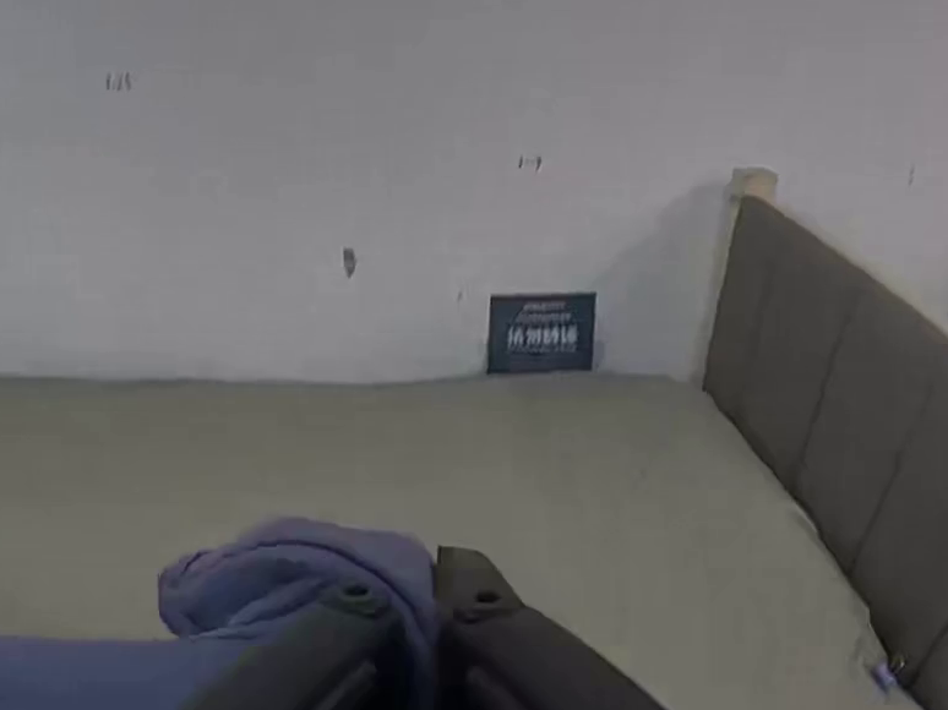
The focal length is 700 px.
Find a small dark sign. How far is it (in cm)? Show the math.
Pixel: (535, 329)
Edges: (489, 335), (593, 331)
Span in pixels = √((593 − 489)² + (335 − 331)²) = 104 px
Actual span ≈ 17.4 cm
Depth = focal length × actual span / span in pixels = 700 × 17.4 / 104 = 117.1 cm
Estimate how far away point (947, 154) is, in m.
1.070
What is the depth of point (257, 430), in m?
0.939
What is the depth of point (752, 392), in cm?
89.7
